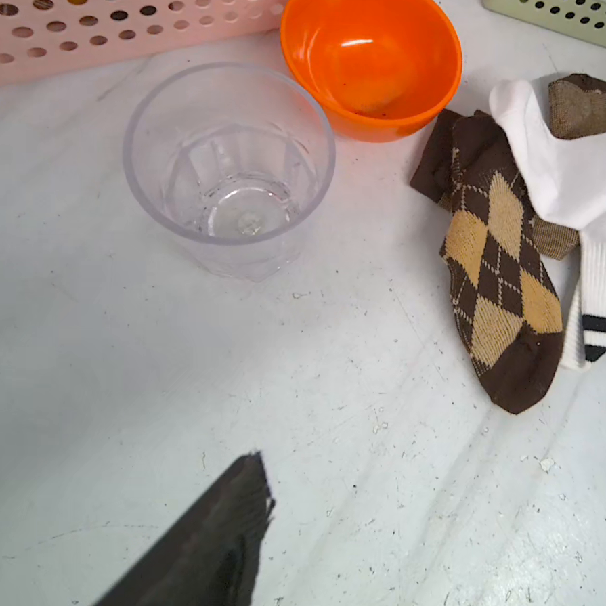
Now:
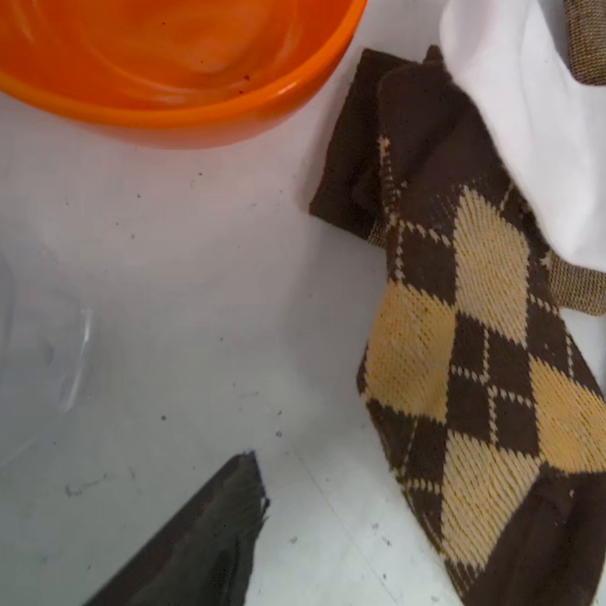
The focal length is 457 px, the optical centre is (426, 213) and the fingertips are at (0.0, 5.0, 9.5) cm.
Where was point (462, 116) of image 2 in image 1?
[496, 140]
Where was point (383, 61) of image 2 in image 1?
[454, 115]
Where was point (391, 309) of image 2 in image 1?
[459, 220]
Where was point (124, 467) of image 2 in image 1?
[318, 290]
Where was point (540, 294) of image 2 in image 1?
[528, 235]
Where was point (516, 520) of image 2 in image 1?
[509, 349]
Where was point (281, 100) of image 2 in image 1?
[406, 125]
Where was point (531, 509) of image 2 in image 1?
[517, 346]
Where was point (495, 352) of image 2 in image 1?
[503, 260]
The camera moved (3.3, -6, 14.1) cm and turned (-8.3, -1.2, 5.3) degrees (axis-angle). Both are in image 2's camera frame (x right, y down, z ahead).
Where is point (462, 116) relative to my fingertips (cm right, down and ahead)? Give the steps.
Same point in image 1: (496, 140)
Lens distortion: small, but non-square pixels can throw off triangulation
Depth: about 13.6 cm
Right of the camera: about 1.1 cm
Down from the camera: about -2.7 cm
From the fingertips = (right, down, depth) - fingertips = (1.1, -2.7, 13.6) - (0.0, 5.0, 9.5) = (1.1, -7.7, 4.1) cm
Would the fingertips close on that exact spot? no
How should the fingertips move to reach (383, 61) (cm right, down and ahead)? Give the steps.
Same point in image 1: (454, 115)
Lens distortion: small
Without the rotation = (454, 115) rotated by (8.3, 1.2, -5.3) degrees = (452, 40)
Disparity in x = 452 - 383 = 69 px
Pixels from centre = 452 - 426 = 26 px
Depth = (focal length * move right - pixels from centre * move ahead) / disparity = (457 * 3.3 - 26 * 14.1) / 69 = (1508.1 - 366.6) / 69 = 1141.5 / 69 = 16.5 cm
Right of the camera: about -1.6 cm
Down from the camera: about -5.1 cm
From the fingertips = (right, down, depth) - fingertips = (-1.6, -5.1, 16.5) - (0.0, 5.0, 9.5) = (-1.6, -10.1, 7.0) cm
Would the fingertips close on that exact spot? no
